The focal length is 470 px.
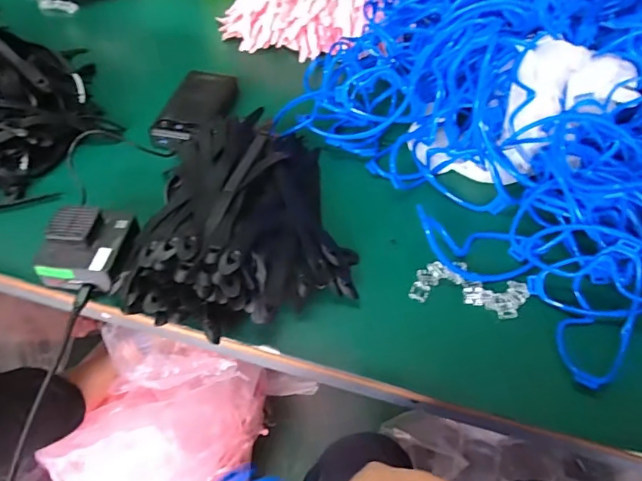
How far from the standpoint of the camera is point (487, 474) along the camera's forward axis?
0.872 m

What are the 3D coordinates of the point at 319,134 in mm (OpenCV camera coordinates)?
(-1, -135, 593)

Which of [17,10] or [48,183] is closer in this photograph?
[48,183]

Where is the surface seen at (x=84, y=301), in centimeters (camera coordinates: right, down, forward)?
(-21.3, 5.5, 41.9)

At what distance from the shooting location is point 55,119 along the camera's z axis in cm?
54.6

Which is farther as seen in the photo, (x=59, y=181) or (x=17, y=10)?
(x=17, y=10)

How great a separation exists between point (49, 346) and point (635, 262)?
1.118 meters

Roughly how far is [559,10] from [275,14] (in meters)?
0.405

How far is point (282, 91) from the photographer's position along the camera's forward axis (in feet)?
2.618

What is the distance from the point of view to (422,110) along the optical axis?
60.0 centimetres

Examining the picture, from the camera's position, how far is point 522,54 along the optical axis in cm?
50.8

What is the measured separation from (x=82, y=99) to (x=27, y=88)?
0.194ft

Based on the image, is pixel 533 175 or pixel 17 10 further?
pixel 17 10

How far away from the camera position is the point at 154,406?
0.751 m

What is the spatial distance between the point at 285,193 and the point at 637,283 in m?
0.351

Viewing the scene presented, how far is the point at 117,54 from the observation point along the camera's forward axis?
0.901m

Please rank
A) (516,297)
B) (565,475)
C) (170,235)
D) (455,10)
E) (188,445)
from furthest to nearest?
(565,475), (188,445), (455,10), (516,297), (170,235)

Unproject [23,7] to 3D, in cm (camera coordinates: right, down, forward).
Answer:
(-51.9, -40.6, 81.1)

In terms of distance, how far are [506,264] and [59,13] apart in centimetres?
83.6

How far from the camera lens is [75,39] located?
85.5 centimetres

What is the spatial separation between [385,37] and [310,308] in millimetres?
431

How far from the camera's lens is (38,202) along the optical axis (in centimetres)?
50.5

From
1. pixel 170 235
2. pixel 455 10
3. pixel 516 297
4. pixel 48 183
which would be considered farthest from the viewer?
pixel 455 10
